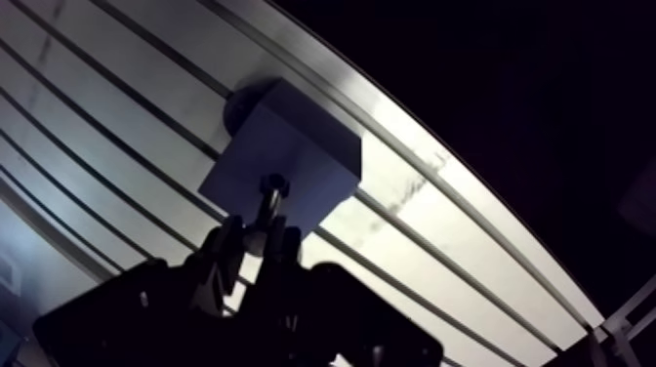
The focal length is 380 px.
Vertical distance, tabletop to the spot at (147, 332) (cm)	21.0
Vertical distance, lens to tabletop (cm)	26.5
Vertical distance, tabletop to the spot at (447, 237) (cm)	0.0
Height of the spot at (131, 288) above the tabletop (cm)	18.8
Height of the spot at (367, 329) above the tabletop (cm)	19.3
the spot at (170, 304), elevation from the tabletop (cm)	19.6
